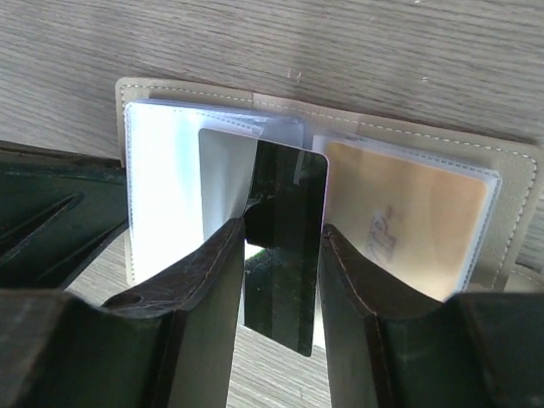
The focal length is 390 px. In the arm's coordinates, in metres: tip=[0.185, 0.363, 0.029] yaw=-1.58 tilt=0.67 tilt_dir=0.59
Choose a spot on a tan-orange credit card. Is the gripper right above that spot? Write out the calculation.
Tan-orange credit card: pixel (413, 212)
Spot straight below the gripper: (279, 231)
Offset right in the image: about 0.047 m
Offset up in the image: about 0.014 m
Image right, in the arm's axes = (cos(yaw), sin(yaw)) = (cos(-1.58), sin(-1.58)) = (-0.009, -1.000)
Image up, in the arm's axes = (-sin(yaw), cos(yaw)) = (1.000, -0.009)
Move = offset right * image right + offset up * image up = 0.047 * (-0.009, -1.000) + 0.014 * (1.000, -0.009) = (0.014, -0.047) m
Target = tip + move = (0.185, 0.363) + (0.014, -0.047) = (0.199, 0.316) m
Length of the move = sqrt(0.014^2 + (-0.047)^2) = 0.049 m
Lined up (within 0.02 m)? 0.049 >= 0.02, so no
